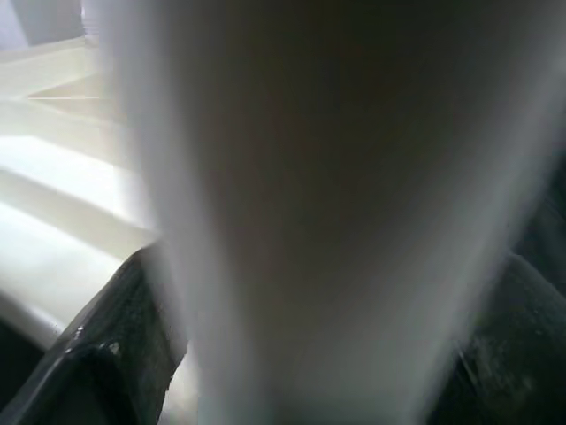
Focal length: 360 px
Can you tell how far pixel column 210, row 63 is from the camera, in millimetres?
The camera is 71 millimetres from pixel column 210, row 63.

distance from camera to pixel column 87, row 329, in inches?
That's 2.4 inches.

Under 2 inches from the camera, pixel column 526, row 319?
no

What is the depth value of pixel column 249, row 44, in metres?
Pixel column 249, row 44 sits about 0.082 metres away.

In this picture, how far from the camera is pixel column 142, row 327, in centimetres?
Close to 6.7 centimetres.

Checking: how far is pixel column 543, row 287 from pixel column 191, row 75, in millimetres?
Straight line: 81 millimetres.

